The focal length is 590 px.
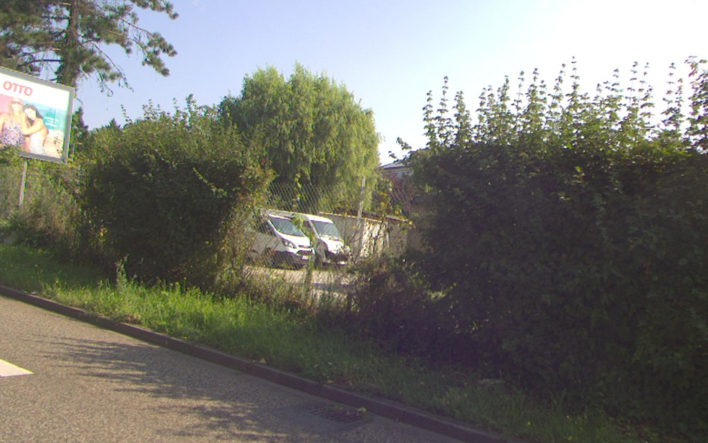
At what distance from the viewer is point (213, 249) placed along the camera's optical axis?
1054 centimetres

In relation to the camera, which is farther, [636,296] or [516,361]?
[516,361]

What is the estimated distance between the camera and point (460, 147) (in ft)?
22.0

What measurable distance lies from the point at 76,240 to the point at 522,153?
10.8 meters

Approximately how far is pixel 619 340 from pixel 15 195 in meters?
16.2

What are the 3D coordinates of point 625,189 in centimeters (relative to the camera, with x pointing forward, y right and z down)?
(530, 257, -30)

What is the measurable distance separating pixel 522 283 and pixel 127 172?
8.53 meters

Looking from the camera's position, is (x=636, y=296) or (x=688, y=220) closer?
(x=688, y=220)

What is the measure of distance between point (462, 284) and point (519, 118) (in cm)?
205

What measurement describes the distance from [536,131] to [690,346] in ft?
9.10

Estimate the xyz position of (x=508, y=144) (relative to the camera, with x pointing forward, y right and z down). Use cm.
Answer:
(586, 158, -75)

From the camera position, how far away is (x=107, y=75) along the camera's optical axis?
82.7 ft

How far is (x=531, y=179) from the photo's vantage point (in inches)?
235

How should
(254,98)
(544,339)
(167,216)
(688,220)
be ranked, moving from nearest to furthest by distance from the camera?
(688,220)
(544,339)
(167,216)
(254,98)

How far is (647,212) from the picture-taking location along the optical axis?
4988 millimetres

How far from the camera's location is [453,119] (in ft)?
23.0

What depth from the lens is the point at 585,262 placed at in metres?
5.44

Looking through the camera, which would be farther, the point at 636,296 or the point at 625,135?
the point at 625,135

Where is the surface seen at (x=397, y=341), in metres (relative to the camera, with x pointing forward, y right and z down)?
(7.30, 0.55, 1.45)

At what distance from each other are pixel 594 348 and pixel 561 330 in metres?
0.37

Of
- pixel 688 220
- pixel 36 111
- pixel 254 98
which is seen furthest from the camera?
pixel 254 98

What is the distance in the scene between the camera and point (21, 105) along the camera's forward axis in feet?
74.2

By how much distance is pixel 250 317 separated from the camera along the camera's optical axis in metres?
7.91
